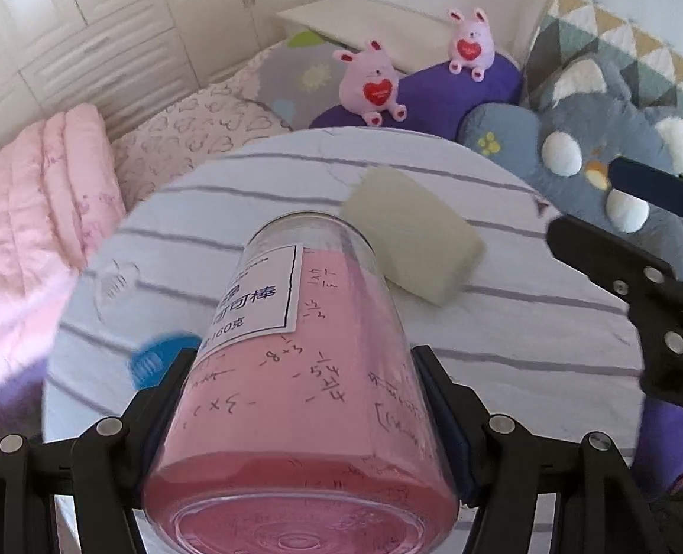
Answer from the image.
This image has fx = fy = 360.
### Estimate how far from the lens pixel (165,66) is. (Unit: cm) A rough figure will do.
142

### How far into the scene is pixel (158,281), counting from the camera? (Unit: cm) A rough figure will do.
31

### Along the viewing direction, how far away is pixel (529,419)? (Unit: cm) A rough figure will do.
23

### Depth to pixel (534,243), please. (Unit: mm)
303

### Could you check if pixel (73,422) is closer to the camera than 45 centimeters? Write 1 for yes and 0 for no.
1

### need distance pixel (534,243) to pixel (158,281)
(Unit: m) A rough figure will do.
0.35

